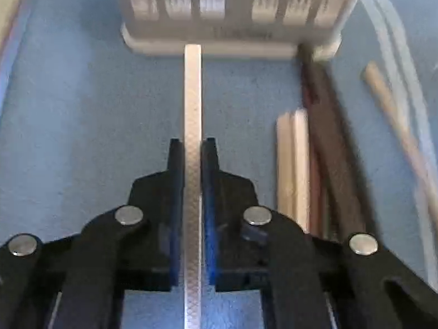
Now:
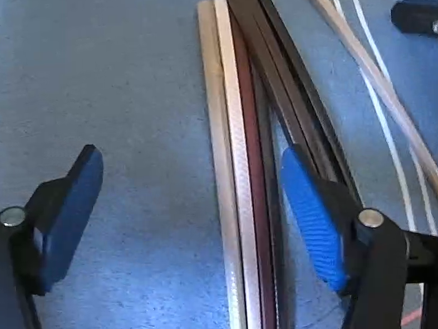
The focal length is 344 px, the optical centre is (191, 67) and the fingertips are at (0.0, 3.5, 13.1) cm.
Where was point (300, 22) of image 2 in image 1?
[371, 141]
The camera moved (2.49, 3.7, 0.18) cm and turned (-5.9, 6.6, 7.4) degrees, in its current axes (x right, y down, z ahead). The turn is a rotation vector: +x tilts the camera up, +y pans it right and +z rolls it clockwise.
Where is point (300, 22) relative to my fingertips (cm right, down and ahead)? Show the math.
Same point in image 1: (371, 141)
Lens distortion: too large to triangulate
Depth ~ 16.5 cm
Right of the camera ~ 5.4 cm
Down from the camera ~ -2.3 cm
From the fingertips = (right, down, depth) - fingertips = (5.4, -2.3, 16.5) - (0.0, 3.5, 13.1) = (5.4, -5.8, 3.4) cm
Would closing now pinch that exact spot? no
